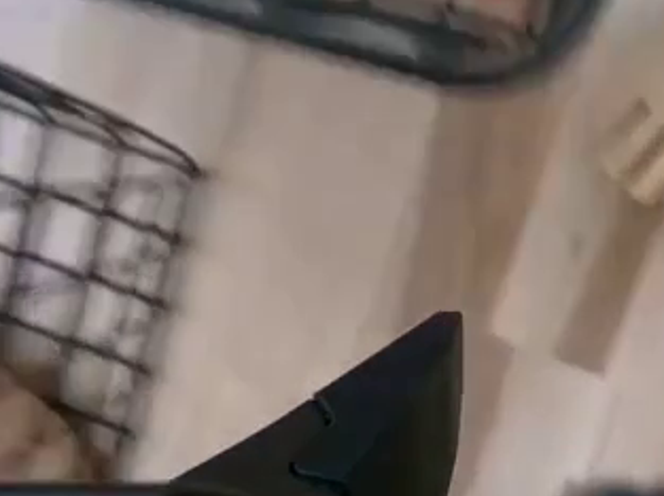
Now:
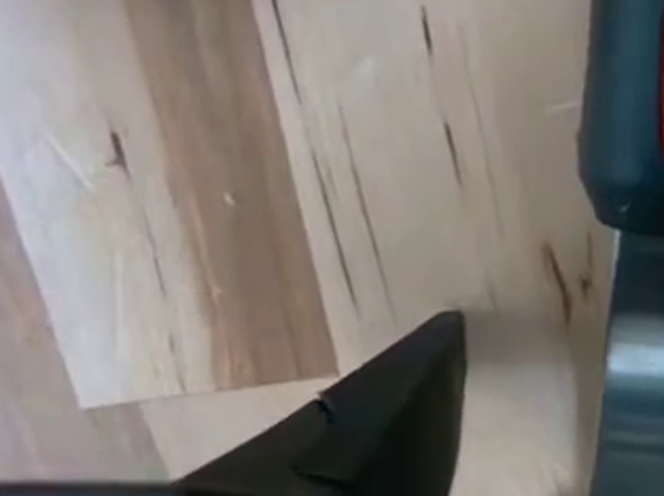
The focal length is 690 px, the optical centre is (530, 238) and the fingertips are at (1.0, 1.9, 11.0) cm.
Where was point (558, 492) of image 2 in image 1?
[661, 476]
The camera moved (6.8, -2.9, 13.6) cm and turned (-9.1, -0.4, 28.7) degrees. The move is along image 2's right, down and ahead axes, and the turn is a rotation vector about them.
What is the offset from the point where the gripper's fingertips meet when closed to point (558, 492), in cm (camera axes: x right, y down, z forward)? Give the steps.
In image 1: (661, 476)
Lens distortion: small
Corrected for the turn = (661, 476) rotated by (9.1, 0.4, -28.7) degrees = (730, 274)
Disparity in y = 274 - 492 = -218 px
Pixels from centre = 274 - 238 = 36 px
Depth = (focal length · move down - pixels from centre · move ahead) / disparity = (690 · (-2.9) - 36 · 13.6) / (-218) = (-2001 - 489.6) / (-218) = -2490.6 / (-218) = 11.4 cm
Right of the camera = (x - centre x) · depth / focal length = (558 - 530) · 11.4 / 690 = 0.5 cm
Down from the camera = (y - centre y) · depth / focal length = (492 - 238) · 11.4 / 690 = 4.2 cm
From the fingertips = (right, down, depth) - fingertips = (0.5, 4.2, 11.4) - (1.0, 1.9, 11.0) = (-0.5, 2.3, 0.4) cm
Between the fingers? no
